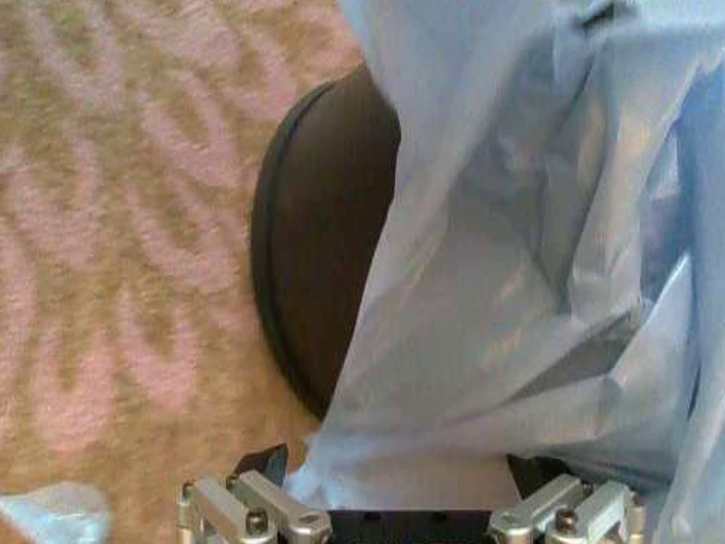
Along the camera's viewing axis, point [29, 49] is 28 centimetres out.
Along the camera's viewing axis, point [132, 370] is 30 centimetres out.
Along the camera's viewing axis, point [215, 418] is 33 centimetres out.
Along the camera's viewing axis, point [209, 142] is 34 centimetres out.
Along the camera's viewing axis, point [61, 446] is 28 centimetres out.
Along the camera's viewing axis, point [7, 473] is 26 centimetres out.
